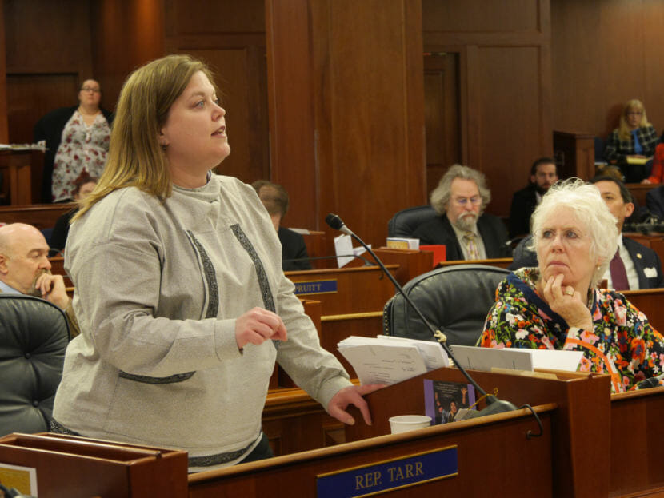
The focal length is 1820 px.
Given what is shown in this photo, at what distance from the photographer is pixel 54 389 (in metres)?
5.63

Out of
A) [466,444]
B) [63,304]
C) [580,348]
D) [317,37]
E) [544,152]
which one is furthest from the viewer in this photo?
[544,152]

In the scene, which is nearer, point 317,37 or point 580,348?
point 580,348

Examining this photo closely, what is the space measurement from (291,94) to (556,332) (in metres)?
8.75

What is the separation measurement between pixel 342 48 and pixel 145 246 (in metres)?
10.5

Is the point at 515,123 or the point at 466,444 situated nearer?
the point at 466,444

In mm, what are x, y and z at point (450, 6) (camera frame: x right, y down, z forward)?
(1222, -2510, 18797)

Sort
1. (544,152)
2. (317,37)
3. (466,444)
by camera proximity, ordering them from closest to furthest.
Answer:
(466,444), (317,37), (544,152)

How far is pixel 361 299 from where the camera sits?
907cm

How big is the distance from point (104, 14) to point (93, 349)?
17431mm

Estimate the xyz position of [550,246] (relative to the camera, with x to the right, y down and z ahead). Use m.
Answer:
(0.63, -0.01, 5.28)

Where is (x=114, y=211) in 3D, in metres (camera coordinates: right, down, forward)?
(-0.39, -0.07, 3.28)

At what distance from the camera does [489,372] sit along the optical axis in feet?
11.7

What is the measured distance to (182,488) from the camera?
2.48 m

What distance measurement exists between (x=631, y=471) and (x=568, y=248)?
1.61 m

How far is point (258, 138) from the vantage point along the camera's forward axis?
18.1 meters

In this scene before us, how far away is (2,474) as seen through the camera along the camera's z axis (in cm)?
267

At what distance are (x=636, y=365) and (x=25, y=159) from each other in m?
11.4

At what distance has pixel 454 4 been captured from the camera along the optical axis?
18.8 metres

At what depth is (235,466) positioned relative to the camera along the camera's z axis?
8.59 feet

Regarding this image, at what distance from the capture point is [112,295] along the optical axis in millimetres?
3135

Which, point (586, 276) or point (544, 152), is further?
point (544, 152)

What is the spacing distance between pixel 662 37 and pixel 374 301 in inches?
523
